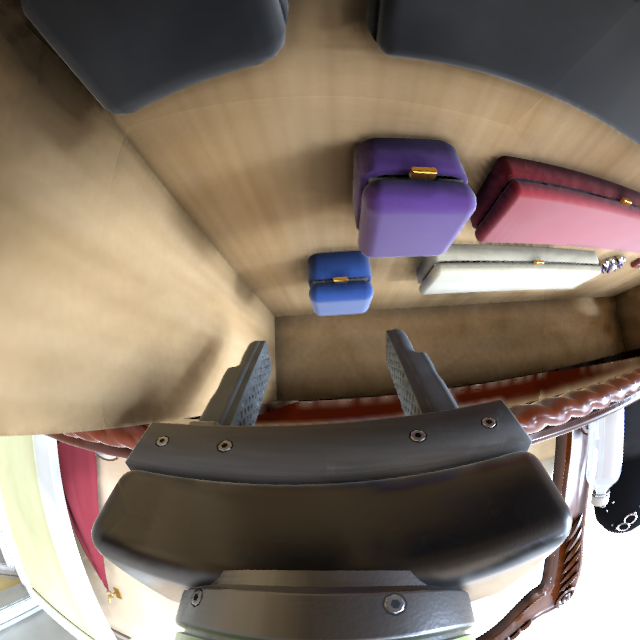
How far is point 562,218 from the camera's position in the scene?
0.353 feet

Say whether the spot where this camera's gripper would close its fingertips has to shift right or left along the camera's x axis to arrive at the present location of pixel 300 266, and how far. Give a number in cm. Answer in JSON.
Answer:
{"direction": "left", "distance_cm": 2.0}

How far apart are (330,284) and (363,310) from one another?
4.3 cm

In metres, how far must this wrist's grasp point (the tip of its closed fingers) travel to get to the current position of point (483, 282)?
0.15

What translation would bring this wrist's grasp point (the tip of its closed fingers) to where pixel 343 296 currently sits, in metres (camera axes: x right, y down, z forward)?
(0.012, -0.034, 0.031)

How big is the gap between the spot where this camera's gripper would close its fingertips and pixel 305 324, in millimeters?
210

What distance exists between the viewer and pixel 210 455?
0.07m

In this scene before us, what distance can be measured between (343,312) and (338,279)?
0.134 feet

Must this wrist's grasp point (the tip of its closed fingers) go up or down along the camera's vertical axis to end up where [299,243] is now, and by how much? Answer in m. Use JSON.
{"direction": "up", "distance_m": 0.070}

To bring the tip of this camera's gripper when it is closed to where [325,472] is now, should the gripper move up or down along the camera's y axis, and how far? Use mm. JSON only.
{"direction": "down", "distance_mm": 17}

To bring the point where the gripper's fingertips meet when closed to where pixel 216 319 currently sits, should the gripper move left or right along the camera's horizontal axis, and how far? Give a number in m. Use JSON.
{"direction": "left", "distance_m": 0.074}

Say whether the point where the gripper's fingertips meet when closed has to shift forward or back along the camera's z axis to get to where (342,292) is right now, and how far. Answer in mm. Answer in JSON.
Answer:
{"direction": "forward", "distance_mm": 30}

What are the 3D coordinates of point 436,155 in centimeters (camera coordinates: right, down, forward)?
(4.6, -6.5, 9.4)

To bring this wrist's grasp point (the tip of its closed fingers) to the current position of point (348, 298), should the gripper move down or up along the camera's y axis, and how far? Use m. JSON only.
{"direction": "up", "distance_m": 0.032}

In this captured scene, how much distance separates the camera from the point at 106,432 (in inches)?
7.76

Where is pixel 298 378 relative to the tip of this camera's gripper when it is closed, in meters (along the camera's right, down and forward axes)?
(-0.031, 0.057, 0.193)

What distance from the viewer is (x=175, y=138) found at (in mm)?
89

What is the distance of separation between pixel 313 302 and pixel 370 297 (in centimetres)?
4.0

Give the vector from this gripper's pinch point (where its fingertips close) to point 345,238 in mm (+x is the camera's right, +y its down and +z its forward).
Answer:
(13, -72, 22)

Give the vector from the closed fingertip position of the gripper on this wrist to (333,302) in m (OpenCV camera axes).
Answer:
(0.005, -0.030, 0.035)
